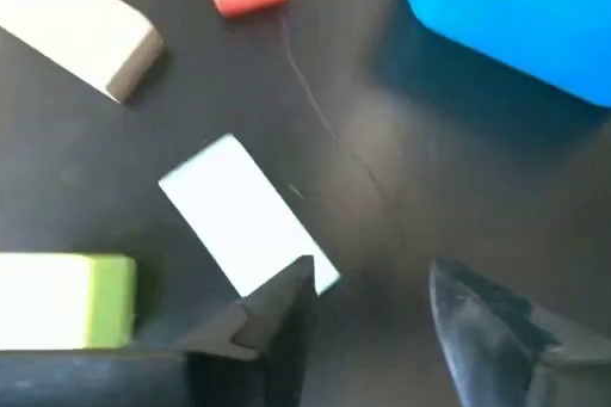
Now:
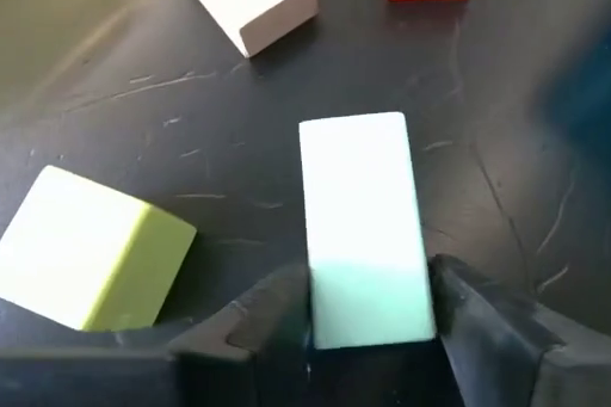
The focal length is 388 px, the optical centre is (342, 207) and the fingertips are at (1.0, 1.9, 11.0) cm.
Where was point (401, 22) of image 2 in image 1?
[237, 29]
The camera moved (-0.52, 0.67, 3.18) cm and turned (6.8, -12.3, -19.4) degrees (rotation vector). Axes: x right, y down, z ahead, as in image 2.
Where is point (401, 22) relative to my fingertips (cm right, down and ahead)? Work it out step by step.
In image 1: (237, 29)
Lens distortion: small
Corrected for the turn = (237, 29) rotated by (-6.8, 12.3, 19.4) degrees = (377, 75)
Shift in y = 75 - 22 = 53 px
Pixels from centre = 75 - 207 = -132 px
Depth = (focal length * move down - pixels from centre * move ahead) / shift = (388 * 0.67 - (-132) * 3.18) / 53 = (259.96 - (-419.76)) / 53 = 679.72 / 53 = 12.8 cm
Right of the camera = (x - centre x) * depth / focal length = (401 - 342) * 12.8 / 388 = 1.9 cm
Down from the camera = (y - centre y) * depth / focal length = (22 - 207) * 12.8 / 388 = -6.1 cm
Offset = (right, down, depth) - fingertips = (1.9, -6.1, 12.8) - (1.0, 1.9, 11.0) = (0.9, -8.0, 1.8) cm
Is that point where the fingertips would close? no
